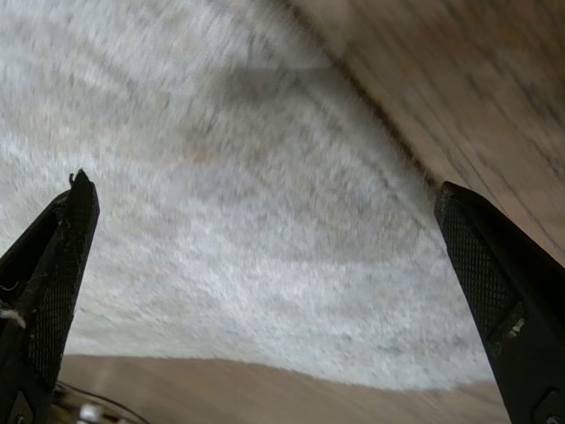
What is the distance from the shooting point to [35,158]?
210mm

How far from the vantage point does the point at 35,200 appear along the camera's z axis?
243 millimetres

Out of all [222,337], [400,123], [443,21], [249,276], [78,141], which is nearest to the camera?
[443,21]

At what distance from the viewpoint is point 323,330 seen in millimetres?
294

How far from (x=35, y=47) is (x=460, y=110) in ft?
0.47

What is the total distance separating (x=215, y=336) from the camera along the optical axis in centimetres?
37.3

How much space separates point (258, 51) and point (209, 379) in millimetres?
458

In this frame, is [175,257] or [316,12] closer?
[316,12]

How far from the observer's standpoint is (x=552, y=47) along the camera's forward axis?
0.451 ft

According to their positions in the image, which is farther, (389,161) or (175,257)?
(175,257)

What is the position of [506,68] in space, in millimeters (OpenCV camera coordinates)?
(63, -41, 145)

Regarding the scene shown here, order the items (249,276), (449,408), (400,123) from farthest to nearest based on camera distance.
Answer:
1. (449,408)
2. (249,276)
3. (400,123)

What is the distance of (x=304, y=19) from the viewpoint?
0.465ft

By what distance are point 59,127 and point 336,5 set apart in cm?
12.1

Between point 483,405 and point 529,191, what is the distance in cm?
28.5

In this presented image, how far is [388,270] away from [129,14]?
0.509 ft

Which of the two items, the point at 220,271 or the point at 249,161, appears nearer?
the point at 249,161

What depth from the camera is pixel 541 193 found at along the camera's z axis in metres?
0.19

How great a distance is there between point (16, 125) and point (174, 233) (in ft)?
0.29

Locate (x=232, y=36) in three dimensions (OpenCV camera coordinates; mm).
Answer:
(-15, -51, 141)

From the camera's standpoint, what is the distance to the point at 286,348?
0.35 meters

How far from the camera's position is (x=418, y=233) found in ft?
0.67

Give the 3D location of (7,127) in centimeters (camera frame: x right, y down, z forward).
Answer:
(-12.0, -3.6, 19.5)
